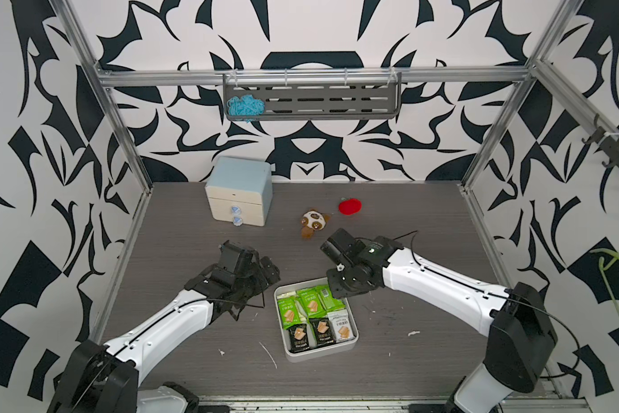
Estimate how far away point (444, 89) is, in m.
0.997
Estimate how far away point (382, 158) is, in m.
1.191
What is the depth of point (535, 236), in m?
0.937
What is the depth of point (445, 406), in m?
0.683
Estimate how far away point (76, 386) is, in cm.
42.3
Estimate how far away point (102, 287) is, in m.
1.018
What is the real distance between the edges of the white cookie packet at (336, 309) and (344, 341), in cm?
8.2
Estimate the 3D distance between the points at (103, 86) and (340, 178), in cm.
80.2
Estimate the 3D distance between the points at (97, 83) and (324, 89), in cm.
62.8
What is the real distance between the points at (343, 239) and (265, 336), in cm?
38.3
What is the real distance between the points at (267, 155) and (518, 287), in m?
0.875
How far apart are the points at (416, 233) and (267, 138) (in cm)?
57.8
